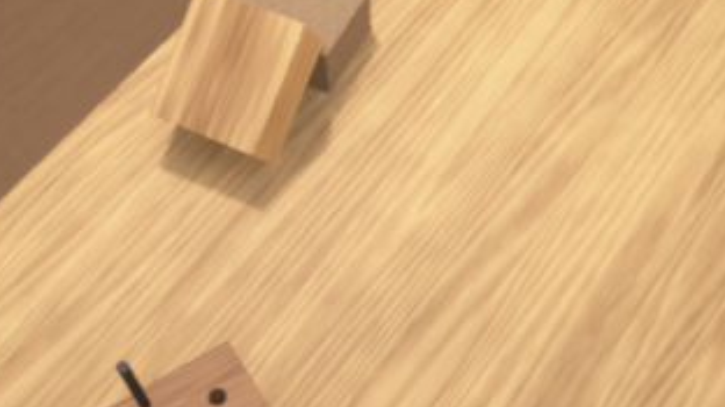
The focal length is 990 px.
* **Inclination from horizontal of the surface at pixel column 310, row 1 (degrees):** 0
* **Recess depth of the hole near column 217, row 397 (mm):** 18
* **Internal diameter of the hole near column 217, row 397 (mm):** 11
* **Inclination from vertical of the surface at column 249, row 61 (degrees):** 60
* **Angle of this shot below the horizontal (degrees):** 57
